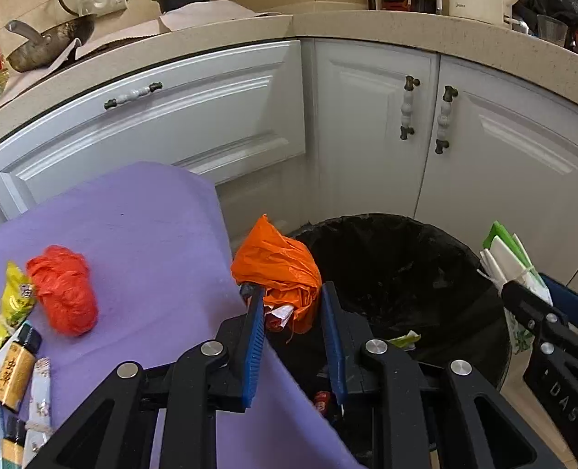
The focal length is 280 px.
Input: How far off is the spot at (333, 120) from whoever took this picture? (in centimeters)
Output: About 63 cm from the camera.
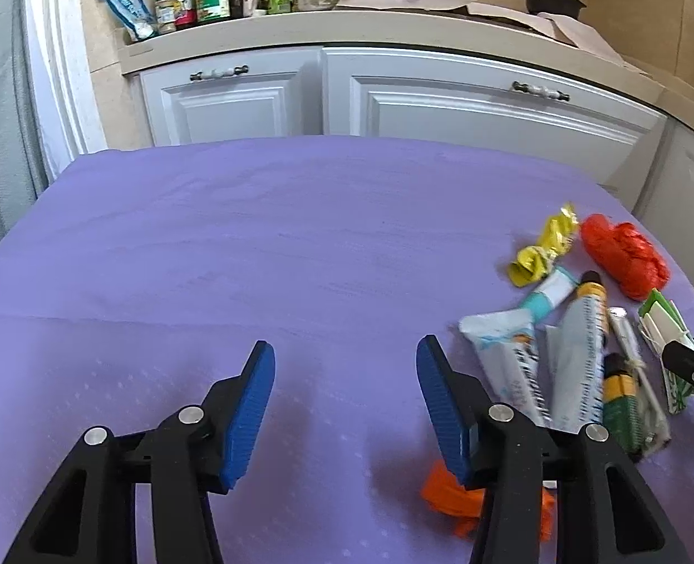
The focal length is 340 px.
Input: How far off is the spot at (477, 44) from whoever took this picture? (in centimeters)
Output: About 46 cm from the camera.
